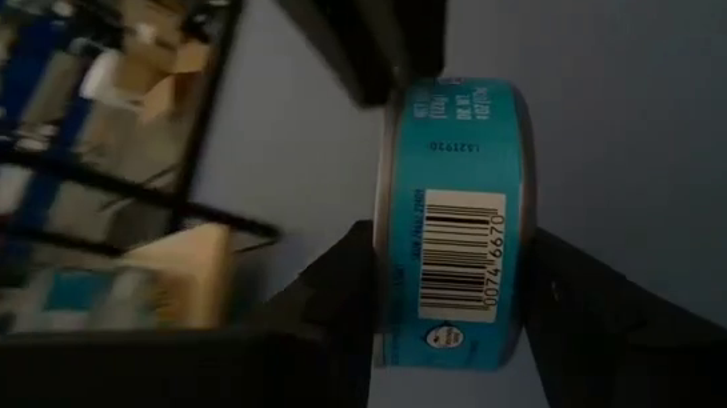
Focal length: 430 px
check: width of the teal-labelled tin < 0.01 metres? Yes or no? No.
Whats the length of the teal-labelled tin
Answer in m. Approximately 0.065 metres.
